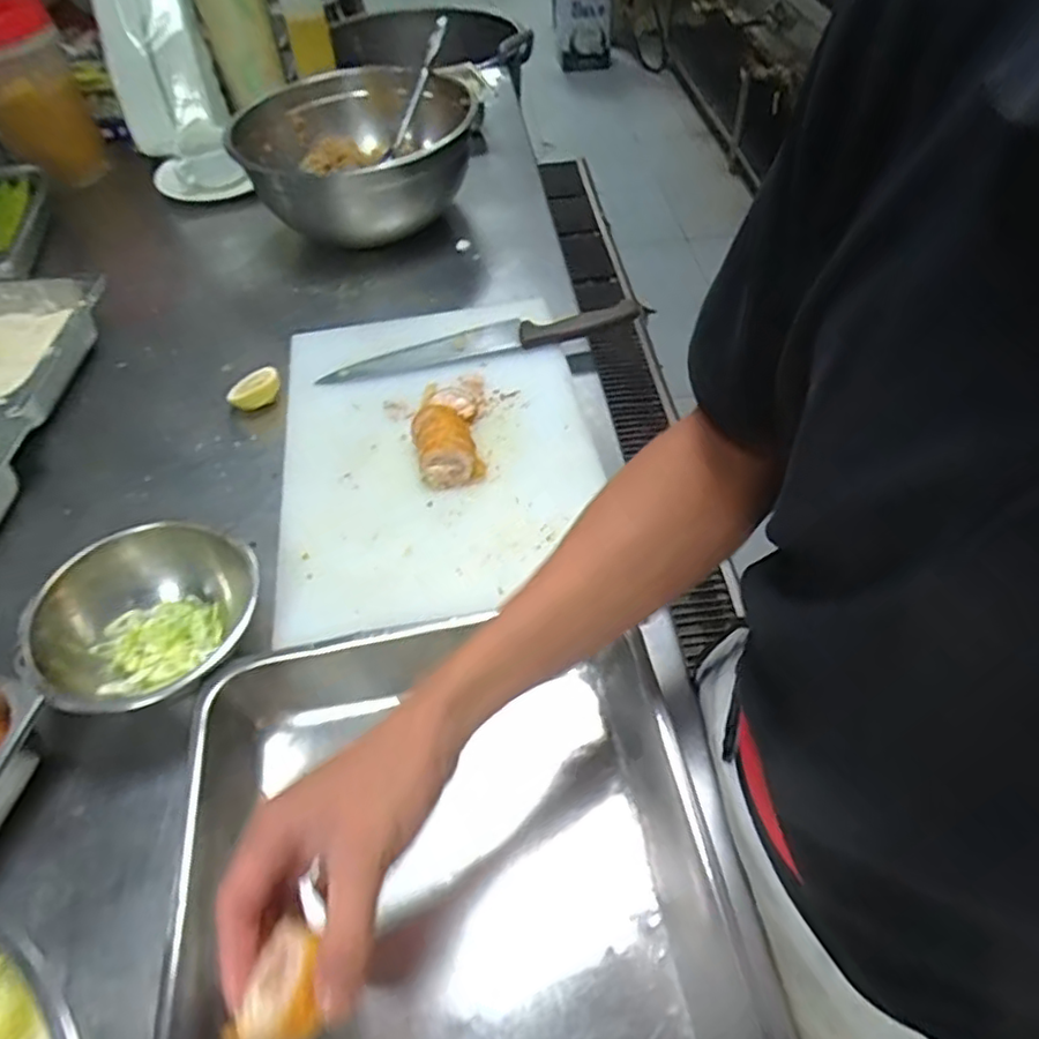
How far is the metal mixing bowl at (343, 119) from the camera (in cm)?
98.3
